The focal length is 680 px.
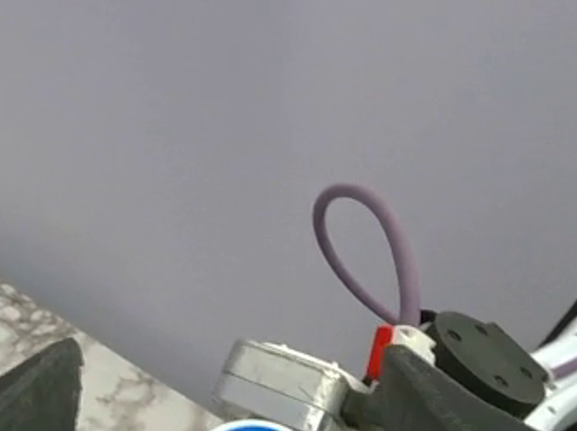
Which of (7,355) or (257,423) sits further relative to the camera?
(7,355)

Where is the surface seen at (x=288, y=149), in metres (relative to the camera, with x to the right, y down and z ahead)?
(-0.001, -0.070, 0.746)

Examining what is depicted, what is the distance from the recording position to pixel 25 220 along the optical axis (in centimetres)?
81.1

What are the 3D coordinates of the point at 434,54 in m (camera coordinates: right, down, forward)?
(0.145, -0.159, 0.699)

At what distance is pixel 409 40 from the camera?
0.698 m

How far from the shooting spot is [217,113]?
74.5 cm

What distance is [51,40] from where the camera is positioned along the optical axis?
0.747 meters

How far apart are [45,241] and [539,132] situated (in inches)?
22.53

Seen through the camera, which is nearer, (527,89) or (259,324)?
(527,89)

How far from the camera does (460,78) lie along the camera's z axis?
2.304ft

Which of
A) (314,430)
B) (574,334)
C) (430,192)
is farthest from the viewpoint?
(430,192)

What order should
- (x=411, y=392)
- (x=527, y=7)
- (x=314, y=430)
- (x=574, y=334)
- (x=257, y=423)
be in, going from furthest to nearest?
(x=527, y=7), (x=574, y=334), (x=314, y=430), (x=257, y=423), (x=411, y=392)

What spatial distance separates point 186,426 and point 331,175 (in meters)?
0.330

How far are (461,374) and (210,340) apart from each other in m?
0.583

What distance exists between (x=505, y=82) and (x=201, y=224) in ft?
1.170

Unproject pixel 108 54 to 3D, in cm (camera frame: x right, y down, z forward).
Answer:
(-19.6, -17.3, 74.3)

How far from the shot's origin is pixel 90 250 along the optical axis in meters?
0.811

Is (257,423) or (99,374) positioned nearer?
(257,423)

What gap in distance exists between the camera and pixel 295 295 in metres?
0.794

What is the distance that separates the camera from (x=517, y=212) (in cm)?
73.3

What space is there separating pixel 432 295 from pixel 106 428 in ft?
1.267

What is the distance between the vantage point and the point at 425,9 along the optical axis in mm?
688

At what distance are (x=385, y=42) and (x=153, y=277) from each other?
37.6cm
